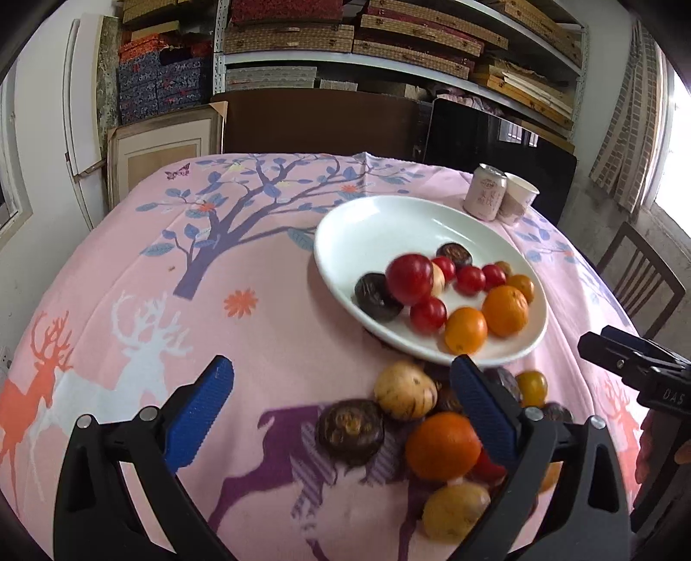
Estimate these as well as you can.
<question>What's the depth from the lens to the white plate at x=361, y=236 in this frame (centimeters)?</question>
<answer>29.5 cm.</answer>
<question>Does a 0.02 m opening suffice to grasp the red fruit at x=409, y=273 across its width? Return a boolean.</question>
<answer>False</answer>
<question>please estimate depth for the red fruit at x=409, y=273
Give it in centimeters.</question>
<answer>18.1 cm.</answer>
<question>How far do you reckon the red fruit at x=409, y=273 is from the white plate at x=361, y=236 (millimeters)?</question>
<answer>125 mm.</answer>
